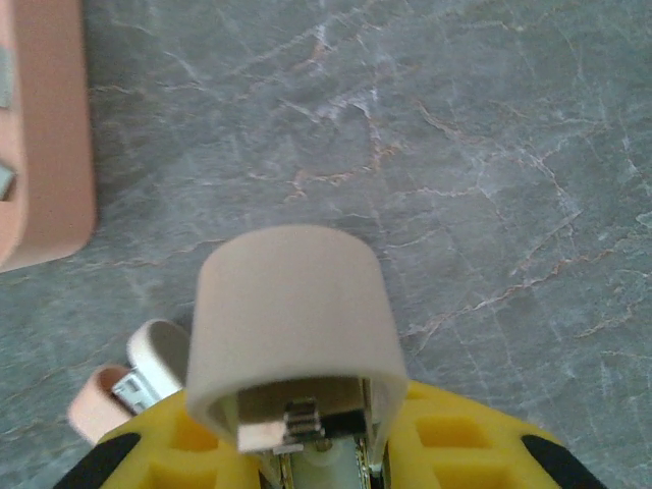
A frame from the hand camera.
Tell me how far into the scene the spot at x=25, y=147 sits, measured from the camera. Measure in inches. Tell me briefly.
Measured from the camera, the spot at x=25, y=147 is 4.6 in away.
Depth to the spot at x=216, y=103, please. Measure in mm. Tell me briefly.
Seen from the camera, the spot at x=216, y=103 lies at a depth of 156 mm.
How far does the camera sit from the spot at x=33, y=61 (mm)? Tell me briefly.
The spot at x=33, y=61 is at a depth of 123 mm.
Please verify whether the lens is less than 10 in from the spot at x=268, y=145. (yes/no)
Yes.
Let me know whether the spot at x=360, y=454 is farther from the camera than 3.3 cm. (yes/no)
Yes.
